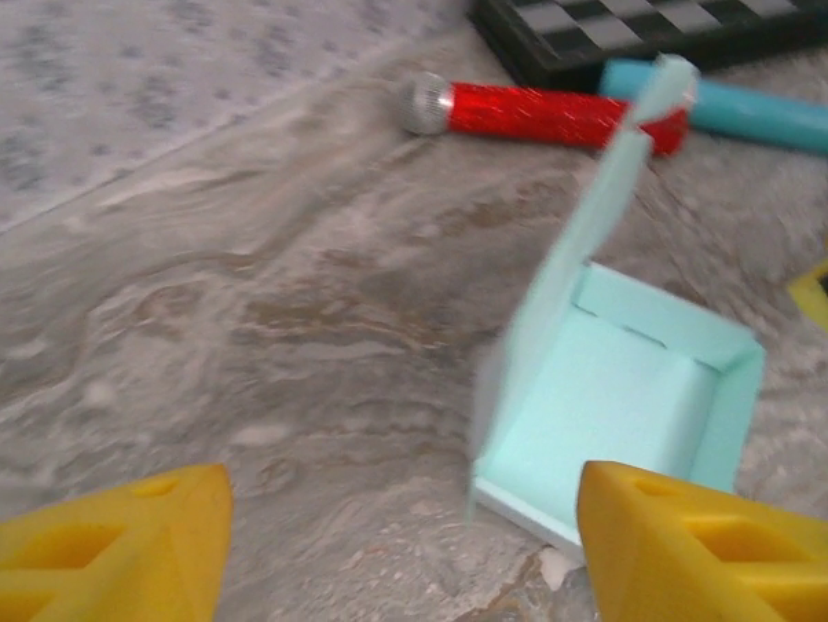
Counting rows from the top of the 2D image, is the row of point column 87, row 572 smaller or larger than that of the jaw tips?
larger
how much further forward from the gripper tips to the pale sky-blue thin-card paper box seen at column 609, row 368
216 millimeters
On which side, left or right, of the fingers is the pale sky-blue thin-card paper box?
right
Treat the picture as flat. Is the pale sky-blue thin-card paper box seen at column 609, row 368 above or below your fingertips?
above
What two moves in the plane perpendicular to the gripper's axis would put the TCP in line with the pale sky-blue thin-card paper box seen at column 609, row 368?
right by 131 millimeters, then down by 116 millimeters
